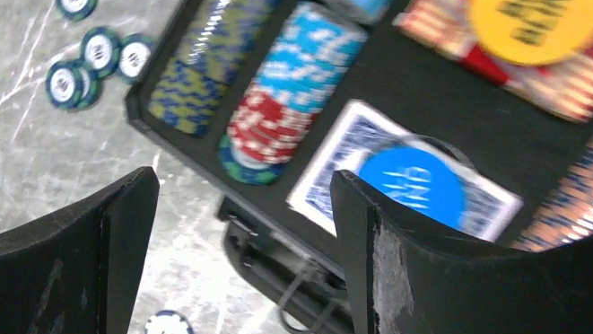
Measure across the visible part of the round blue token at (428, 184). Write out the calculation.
Real span ≈ 4.4 cm
Edge pixels: (370, 157), (463, 201)
Span in pixels = √((463 - 370)² + (201 - 157)²) = 103 px
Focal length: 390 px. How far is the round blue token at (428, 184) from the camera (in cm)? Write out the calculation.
Distance from the camera = focal length × real span / span in pixels = 390 × 4.4 / 103 = 16.7 cm
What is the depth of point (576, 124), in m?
0.178
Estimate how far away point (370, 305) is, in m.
0.096
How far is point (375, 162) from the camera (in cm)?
18.2
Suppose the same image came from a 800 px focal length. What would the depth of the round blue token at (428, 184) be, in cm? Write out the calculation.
Distance from the camera = focal length × real span / span in pixels = 800 × 4.4 / 103 = 34.2 cm
